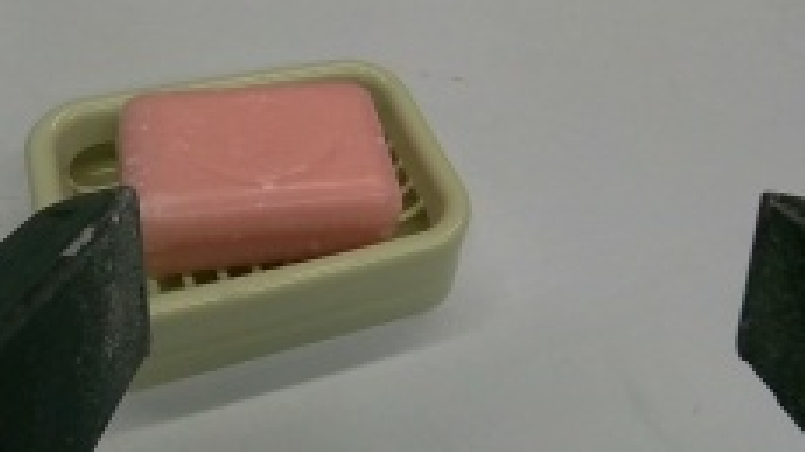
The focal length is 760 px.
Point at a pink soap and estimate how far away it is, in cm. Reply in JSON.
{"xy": [260, 176], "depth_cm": 20.7}
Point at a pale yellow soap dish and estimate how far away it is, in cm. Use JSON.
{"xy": [232, 317], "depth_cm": 20.3}
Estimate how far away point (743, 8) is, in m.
0.391
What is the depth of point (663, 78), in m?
0.339
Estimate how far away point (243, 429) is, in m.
0.208
